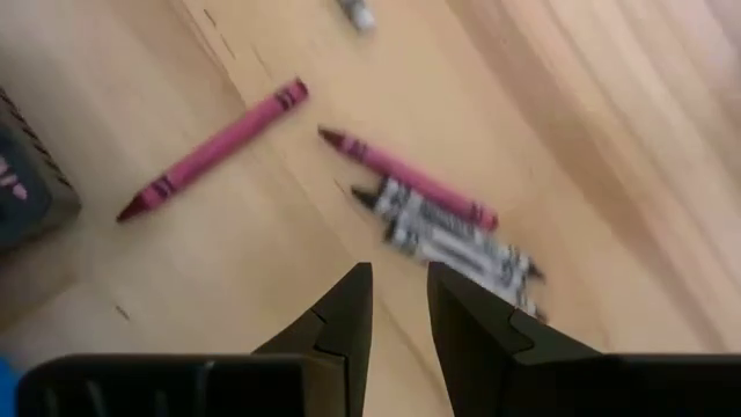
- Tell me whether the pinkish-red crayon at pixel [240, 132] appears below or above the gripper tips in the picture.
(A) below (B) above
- (B) above
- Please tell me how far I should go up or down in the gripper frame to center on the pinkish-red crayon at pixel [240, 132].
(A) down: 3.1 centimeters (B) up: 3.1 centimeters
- (B) up: 3.1 centimeters
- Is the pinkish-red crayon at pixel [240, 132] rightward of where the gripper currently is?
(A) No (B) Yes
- (A) No
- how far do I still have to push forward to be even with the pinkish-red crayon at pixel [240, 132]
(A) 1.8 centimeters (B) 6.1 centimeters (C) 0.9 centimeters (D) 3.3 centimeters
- (B) 6.1 centimeters
